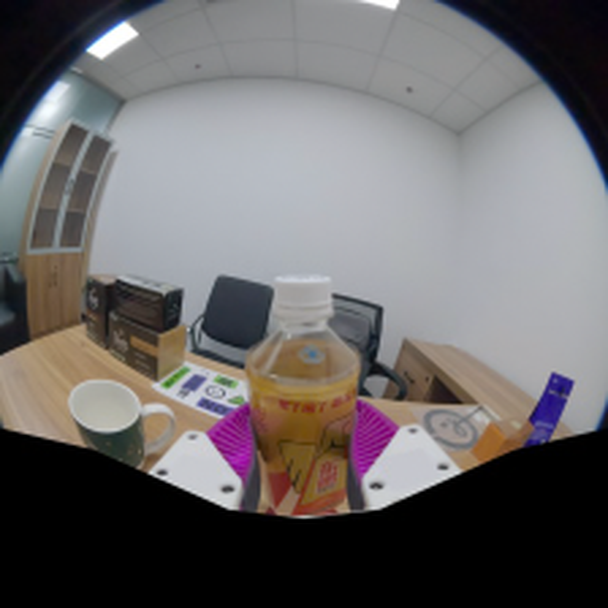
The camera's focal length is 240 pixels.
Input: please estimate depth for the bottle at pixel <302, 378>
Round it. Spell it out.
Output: nine centimetres
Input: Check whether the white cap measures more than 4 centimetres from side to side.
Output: no
